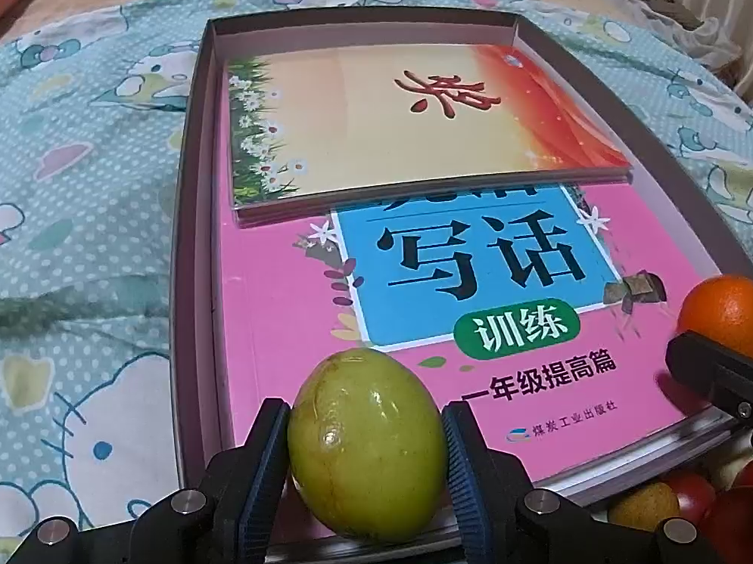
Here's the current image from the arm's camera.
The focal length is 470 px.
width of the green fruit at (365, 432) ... 4 cm
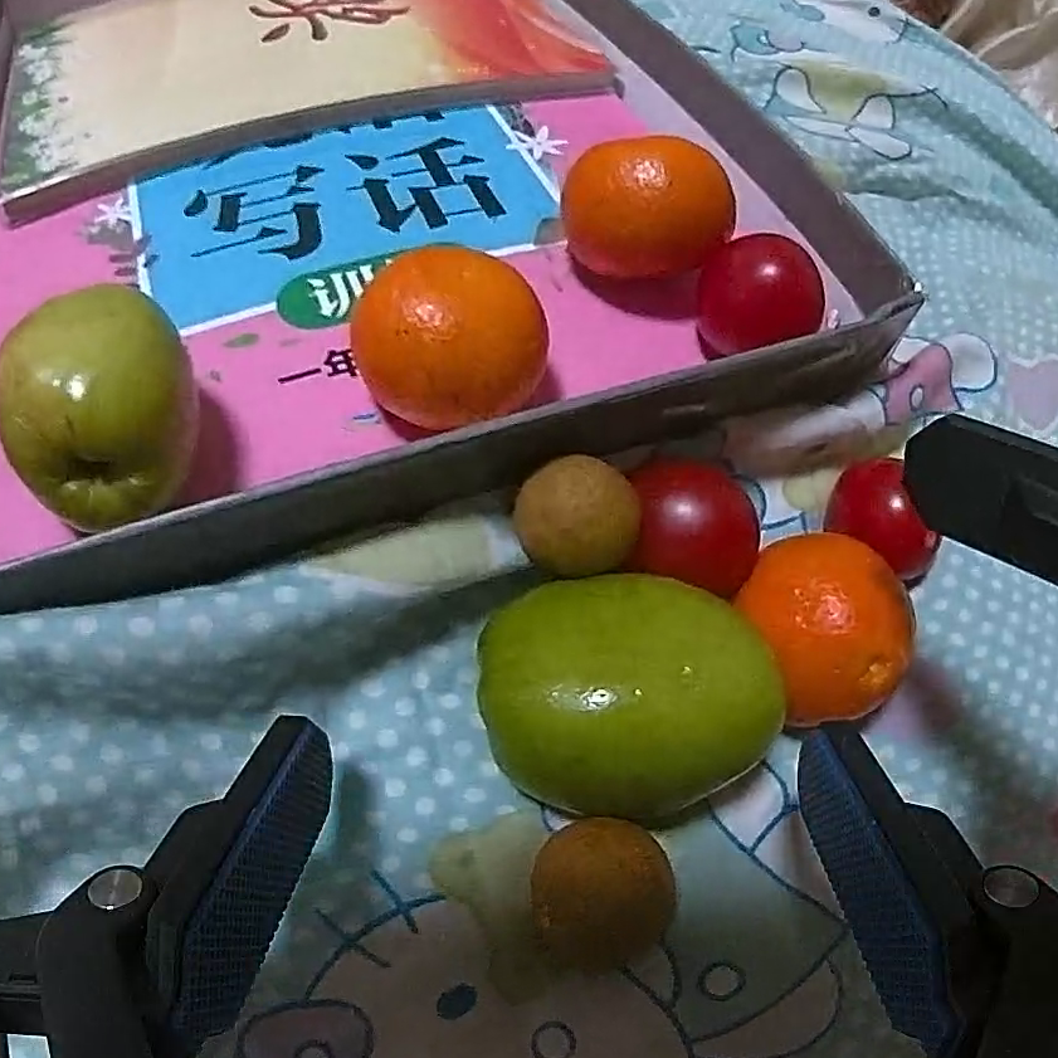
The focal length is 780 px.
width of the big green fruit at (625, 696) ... 5 cm
